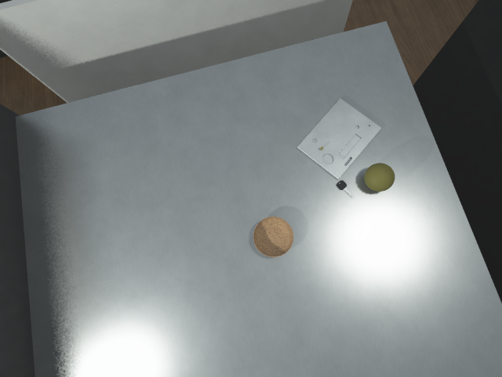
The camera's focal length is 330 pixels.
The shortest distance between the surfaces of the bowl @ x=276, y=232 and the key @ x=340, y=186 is 0.154 meters.
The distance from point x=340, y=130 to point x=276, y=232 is 0.304 meters.
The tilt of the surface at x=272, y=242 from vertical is 90 degrees.
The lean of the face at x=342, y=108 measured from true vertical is 90 degrees.
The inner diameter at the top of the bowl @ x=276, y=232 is 0.091 meters.
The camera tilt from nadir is 14 degrees.
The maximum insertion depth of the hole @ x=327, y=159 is 0.005 meters.
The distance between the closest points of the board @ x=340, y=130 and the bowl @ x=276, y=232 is 0.165 meters.
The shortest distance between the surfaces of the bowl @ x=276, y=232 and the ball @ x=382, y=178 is 0.204 meters.
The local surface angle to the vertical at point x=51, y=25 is 0 degrees.
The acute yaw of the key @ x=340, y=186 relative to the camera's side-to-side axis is 51 degrees.
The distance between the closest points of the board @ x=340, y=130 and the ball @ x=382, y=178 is 0.040 meters.
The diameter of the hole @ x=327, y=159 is 0.029 meters.
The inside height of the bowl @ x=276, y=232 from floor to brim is 0.022 meters.
